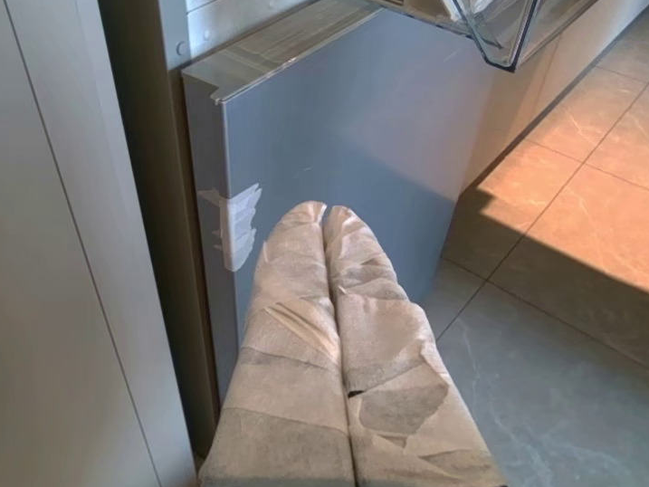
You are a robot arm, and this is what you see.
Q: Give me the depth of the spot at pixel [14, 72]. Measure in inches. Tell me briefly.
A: Approximately 14.6 inches.
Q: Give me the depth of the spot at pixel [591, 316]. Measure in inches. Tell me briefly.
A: Approximately 53.2 inches.
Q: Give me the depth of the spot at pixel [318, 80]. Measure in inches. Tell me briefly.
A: Approximately 21.1 inches.
